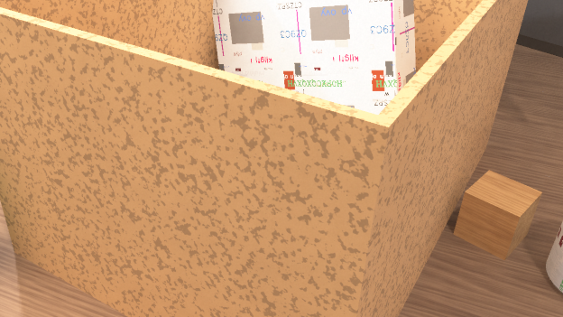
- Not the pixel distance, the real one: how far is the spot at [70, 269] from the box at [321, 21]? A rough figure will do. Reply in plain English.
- Best guess: 32 centimeters.
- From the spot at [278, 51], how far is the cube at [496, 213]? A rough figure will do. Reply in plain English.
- Around 26 centimeters.
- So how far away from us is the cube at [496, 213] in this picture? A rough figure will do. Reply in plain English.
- Its depth is about 49 centimeters.
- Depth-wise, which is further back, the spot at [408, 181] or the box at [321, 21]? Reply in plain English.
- The box at [321, 21], I'd say.
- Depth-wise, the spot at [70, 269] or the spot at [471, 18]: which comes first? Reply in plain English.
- Going with the spot at [471, 18].
